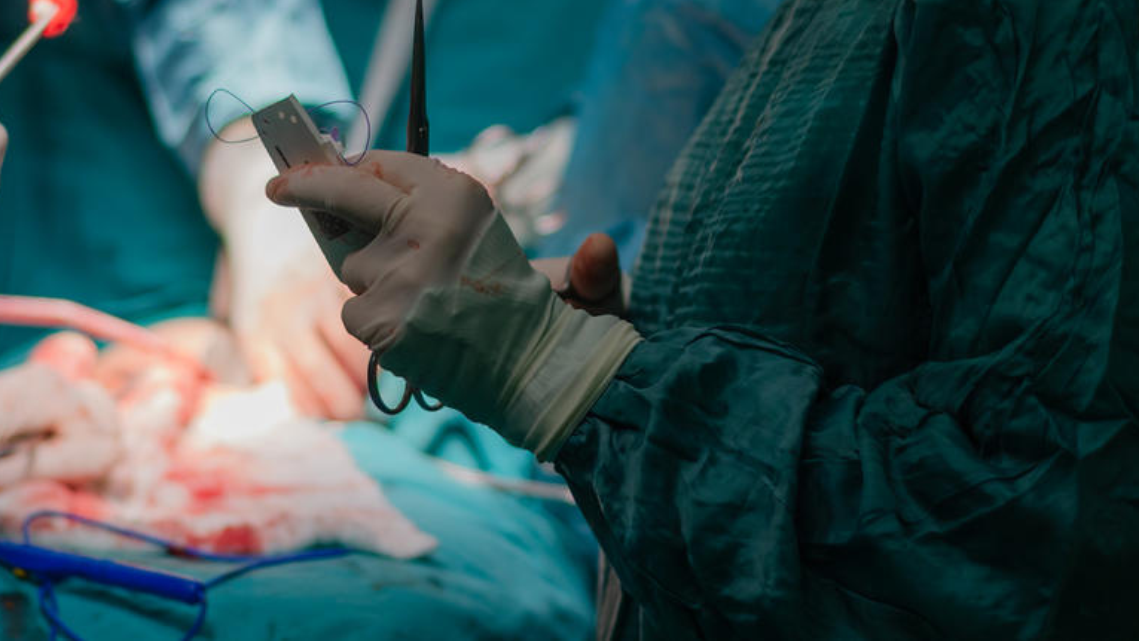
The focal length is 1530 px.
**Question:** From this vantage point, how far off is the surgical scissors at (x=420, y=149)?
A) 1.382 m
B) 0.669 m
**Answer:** B) 0.669 m

